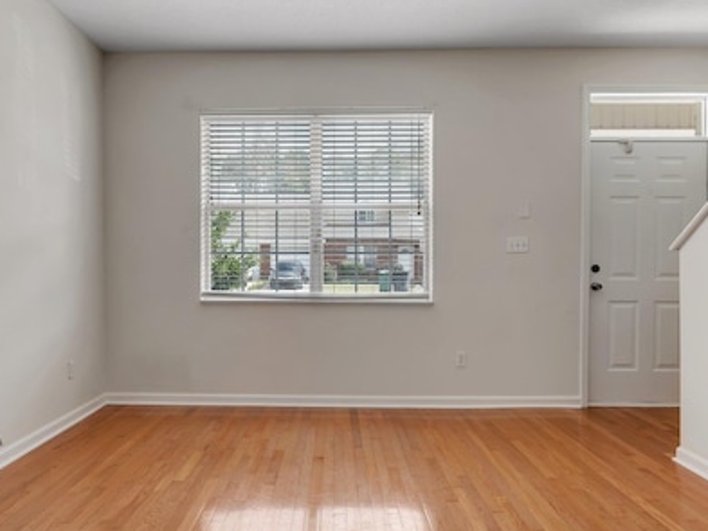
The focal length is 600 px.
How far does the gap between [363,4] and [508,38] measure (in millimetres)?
1197

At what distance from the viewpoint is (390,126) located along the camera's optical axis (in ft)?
15.1

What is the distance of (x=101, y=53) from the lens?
4.50 metres

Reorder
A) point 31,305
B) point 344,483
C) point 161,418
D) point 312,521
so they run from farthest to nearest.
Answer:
point 161,418
point 31,305
point 344,483
point 312,521

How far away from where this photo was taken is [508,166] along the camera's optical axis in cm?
454

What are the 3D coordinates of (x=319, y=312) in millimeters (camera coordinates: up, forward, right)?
(-358, 4538, -262)

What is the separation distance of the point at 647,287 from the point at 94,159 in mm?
4200

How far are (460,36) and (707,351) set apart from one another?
8.49 feet

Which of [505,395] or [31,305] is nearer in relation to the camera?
[31,305]

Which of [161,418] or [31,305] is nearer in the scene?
[31,305]

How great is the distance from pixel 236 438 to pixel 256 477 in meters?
0.72

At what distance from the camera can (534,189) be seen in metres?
4.55

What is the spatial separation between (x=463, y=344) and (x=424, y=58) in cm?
214

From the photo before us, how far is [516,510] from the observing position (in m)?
2.56

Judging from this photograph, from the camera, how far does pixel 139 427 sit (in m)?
3.83

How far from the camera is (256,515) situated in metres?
2.46

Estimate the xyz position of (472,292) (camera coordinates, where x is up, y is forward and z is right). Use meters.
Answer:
(-0.21, 4.52, 0.88)

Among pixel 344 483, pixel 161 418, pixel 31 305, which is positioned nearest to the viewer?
pixel 344 483

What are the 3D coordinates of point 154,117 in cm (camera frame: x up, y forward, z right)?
(110, 453, -151)

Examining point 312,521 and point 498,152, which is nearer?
point 312,521

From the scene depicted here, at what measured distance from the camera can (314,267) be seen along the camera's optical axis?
4.60 meters

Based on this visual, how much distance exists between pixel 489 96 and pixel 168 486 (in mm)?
3442

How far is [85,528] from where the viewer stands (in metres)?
2.31
